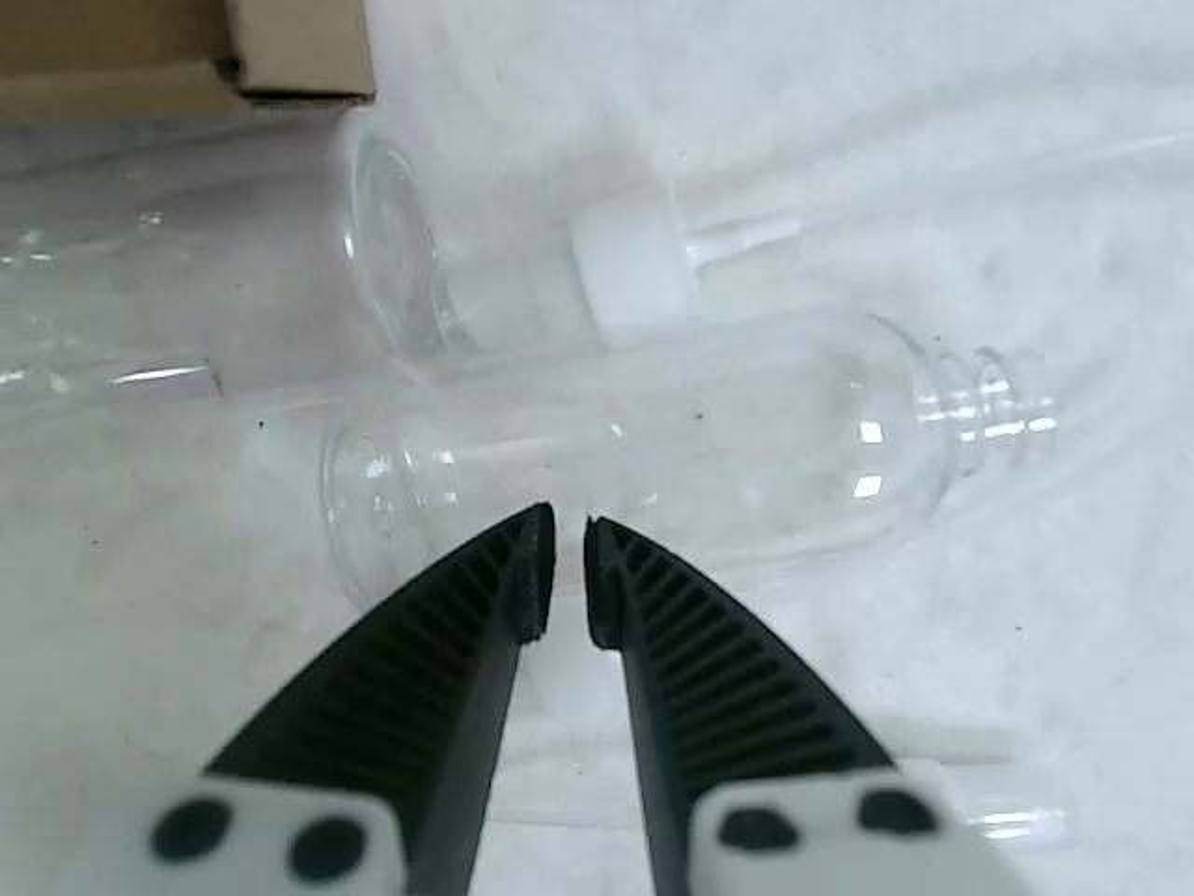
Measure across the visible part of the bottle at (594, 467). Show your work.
Actual span ≈ 13.7 cm
Endpoints: (323, 510), (1051, 397)
Apparent span = √((1051 - 323)² + (510 - 397)²) = 737 px
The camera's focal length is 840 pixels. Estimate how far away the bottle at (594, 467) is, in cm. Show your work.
Depth = focal length · actual span / apparent span = 840 · 13.7 / 737 = 15.6 cm
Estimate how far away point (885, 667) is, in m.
0.17
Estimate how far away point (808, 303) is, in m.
0.15
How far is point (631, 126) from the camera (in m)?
0.14
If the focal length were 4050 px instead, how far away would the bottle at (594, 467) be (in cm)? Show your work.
Depth = focal length · actual span / apparent span = 4050 · 13.7 / 737 = 75.3 cm
